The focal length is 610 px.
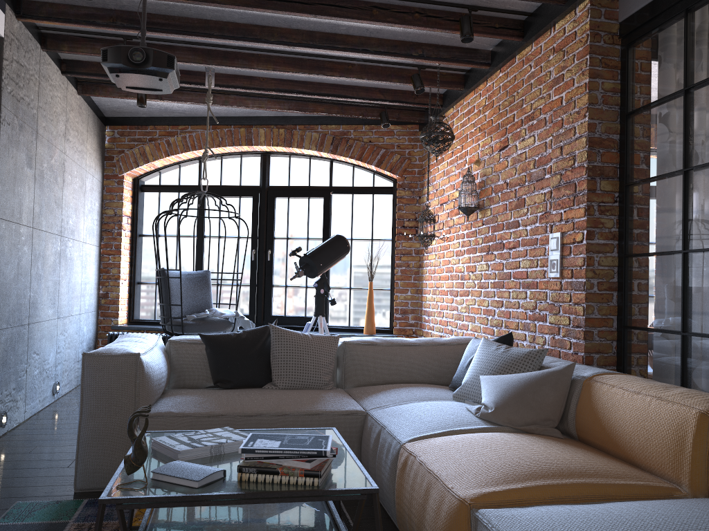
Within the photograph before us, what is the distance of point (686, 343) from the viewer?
279 centimetres

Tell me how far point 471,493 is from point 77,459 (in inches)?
75.4

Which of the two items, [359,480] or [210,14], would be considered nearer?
[359,480]

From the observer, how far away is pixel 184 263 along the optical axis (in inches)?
1698

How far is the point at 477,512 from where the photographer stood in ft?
5.84

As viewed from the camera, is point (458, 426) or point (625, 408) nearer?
point (625, 408)

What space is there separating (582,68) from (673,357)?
5.23 ft

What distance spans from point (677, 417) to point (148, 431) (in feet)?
6.22

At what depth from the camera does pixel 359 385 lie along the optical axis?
12.5ft

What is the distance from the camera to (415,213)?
616cm

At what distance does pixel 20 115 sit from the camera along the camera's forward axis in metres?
3.96

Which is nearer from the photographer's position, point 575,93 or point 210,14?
point 575,93

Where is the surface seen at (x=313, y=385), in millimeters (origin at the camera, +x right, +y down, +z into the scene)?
(-236, 665, 3516)

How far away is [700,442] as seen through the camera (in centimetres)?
196

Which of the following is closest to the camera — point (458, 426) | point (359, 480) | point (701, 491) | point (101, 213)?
point (359, 480)

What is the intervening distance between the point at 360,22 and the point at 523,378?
2.35 m

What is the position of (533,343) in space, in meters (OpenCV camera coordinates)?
(1.10, 0.46, 3.78)

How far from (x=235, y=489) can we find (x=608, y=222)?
2.45 m

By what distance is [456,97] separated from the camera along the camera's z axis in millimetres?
5099

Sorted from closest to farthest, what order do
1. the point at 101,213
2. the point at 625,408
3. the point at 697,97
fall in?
the point at 625,408 < the point at 697,97 < the point at 101,213

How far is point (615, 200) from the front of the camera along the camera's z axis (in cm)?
329

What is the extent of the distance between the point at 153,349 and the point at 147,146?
145 inches

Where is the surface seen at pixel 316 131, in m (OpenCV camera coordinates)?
(-0.39, -1.41, 6.29)
